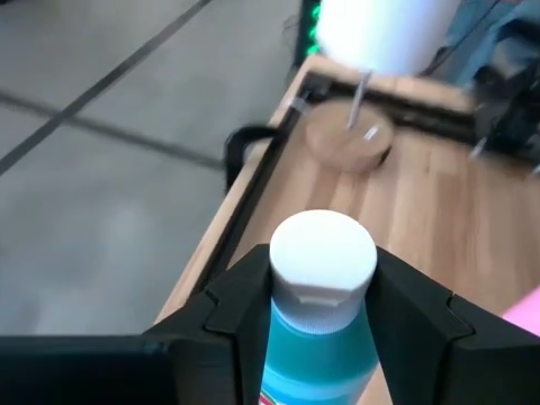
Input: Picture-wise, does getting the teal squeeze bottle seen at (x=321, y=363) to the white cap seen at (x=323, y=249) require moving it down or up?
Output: Up.
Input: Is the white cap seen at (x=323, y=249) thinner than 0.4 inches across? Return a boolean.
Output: False
